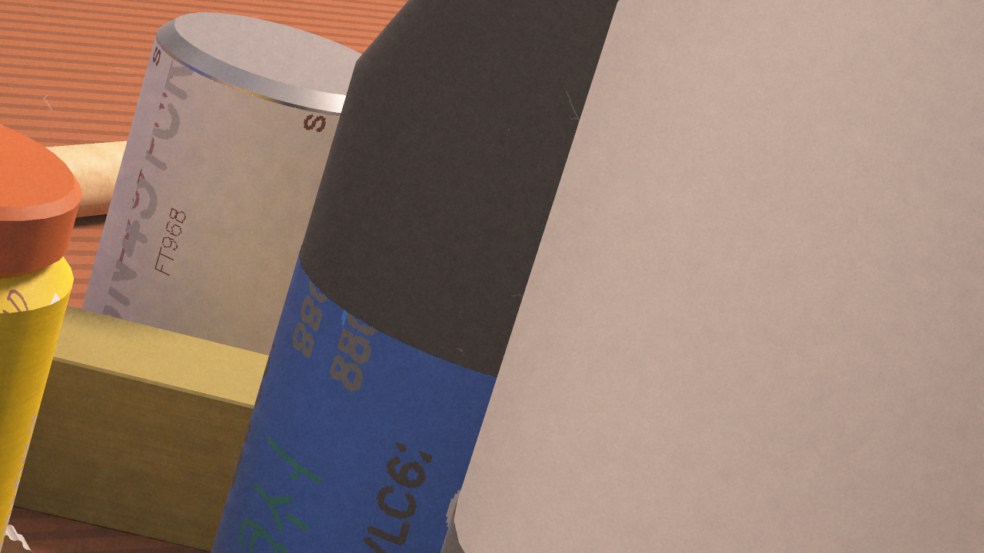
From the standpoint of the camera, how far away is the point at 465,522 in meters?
0.401

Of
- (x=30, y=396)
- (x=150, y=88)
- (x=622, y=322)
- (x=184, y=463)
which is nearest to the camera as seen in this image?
(x=622, y=322)

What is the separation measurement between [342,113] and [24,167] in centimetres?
8.8

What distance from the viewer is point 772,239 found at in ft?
1.172

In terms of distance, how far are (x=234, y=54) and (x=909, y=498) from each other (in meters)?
0.462

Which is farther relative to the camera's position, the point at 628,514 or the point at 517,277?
the point at 517,277

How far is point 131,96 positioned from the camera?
3.716 feet

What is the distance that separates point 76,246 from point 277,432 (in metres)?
0.448

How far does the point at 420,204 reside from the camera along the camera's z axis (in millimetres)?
485

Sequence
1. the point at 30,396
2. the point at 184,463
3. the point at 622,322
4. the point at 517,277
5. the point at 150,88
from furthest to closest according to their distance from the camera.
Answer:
the point at 150,88 > the point at 184,463 > the point at 30,396 > the point at 517,277 > the point at 622,322

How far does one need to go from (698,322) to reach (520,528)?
0.042m

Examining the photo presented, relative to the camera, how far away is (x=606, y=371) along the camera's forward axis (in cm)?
37.4

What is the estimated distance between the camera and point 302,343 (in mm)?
507

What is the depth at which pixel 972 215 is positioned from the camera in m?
0.351

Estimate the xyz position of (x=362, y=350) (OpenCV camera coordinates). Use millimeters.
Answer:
(-22, 13, 495)

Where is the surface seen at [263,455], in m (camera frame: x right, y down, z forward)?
(-0.041, 0.032, 0.515)

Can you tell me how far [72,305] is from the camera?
35.21 inches

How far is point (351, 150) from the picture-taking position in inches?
19.62

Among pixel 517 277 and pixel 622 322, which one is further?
pixel 517 277

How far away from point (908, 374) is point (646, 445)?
0.036 m

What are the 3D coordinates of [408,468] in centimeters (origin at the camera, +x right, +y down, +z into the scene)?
(-1.4, 3.3, 49.4)

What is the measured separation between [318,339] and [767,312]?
0.157 metres
